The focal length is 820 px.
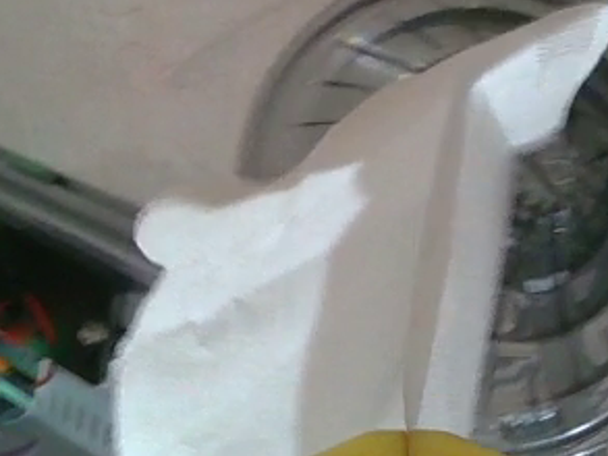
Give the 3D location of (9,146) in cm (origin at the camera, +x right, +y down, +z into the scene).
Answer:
(-16.9, -4.8, 48.8)

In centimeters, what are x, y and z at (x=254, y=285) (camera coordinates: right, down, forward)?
(-0.9, 1.0, 15.0)

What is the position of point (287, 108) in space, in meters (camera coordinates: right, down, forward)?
(-0.003, -0.026, 0.179)

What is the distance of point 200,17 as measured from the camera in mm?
398

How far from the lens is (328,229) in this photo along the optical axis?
5.66 inches

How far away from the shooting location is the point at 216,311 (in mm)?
153

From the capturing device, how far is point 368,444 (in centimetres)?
8.7

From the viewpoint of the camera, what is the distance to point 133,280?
452mm

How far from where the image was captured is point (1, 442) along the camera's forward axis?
0.557m

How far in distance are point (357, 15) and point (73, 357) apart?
367mm

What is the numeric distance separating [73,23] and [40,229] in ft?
0.389

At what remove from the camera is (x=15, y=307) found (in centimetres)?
49.3

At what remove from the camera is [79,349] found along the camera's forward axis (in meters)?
0.480

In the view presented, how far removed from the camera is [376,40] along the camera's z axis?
168 mm
